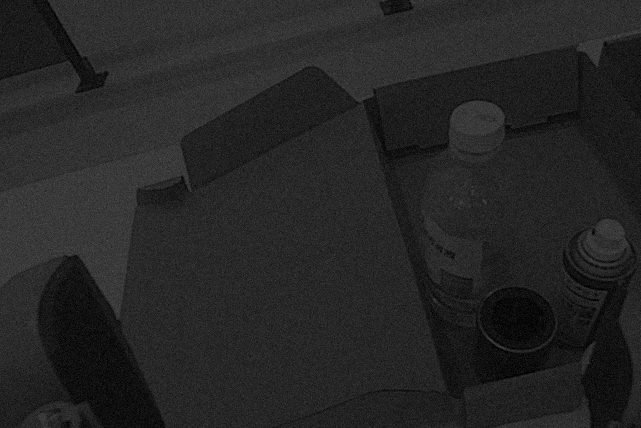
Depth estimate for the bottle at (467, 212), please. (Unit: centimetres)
30.5 cm.
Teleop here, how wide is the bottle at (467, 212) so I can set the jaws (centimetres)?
5.9 cm.
